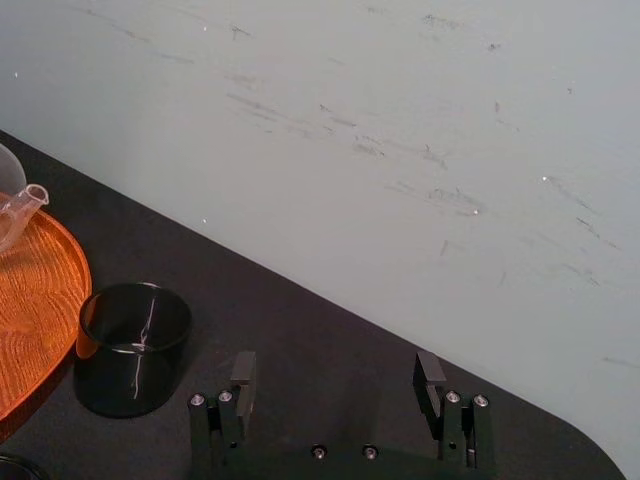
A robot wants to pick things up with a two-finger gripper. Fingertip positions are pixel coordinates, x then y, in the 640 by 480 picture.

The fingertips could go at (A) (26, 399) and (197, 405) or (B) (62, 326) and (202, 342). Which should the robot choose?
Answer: B

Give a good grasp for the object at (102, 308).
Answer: [[56, 341], [201, 350]]

